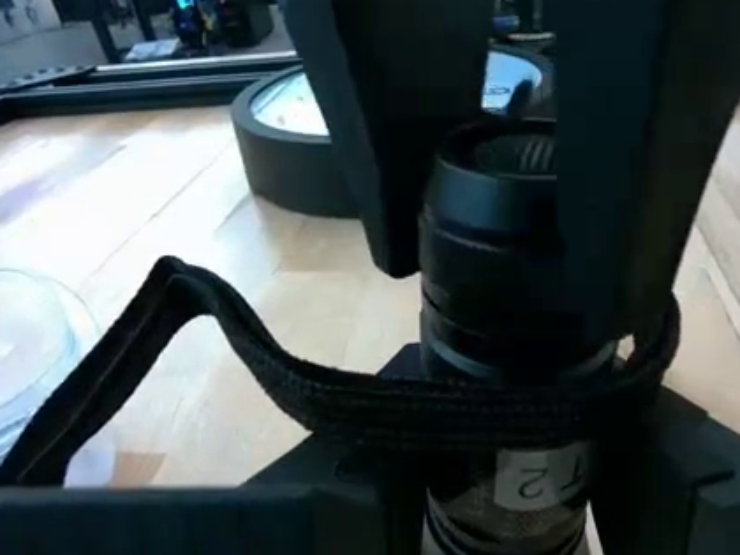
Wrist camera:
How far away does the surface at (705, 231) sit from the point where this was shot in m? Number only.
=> 0.240
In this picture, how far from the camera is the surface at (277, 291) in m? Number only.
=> 0.257
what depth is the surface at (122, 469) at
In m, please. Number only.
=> 0.192
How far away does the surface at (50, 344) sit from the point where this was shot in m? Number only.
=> 0.245
